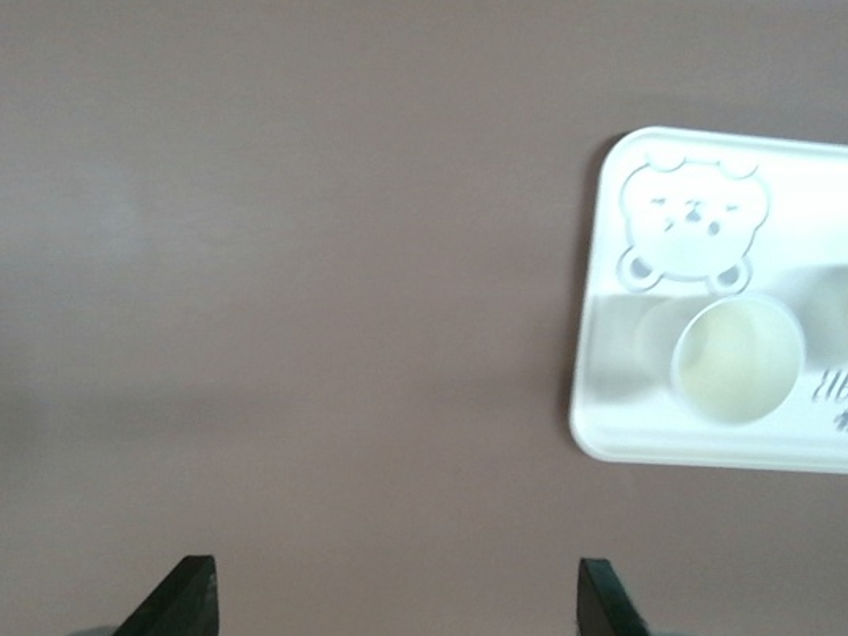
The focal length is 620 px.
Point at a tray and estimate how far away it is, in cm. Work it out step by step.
Location: (622, 418)
Edge pixels: (751, 467), (768, 140)
Size in pixels = sqrt((768 - 751)^2 + (467 - 140)^2) = 327 px
Physical size: about 22.7 cm
Distance from the camera = focal length * physical size / size in pixels = 620 * 22.7 / 327 = 43.0 cm
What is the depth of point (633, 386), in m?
0.426
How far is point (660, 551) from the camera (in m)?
0.455
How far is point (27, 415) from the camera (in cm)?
40.9
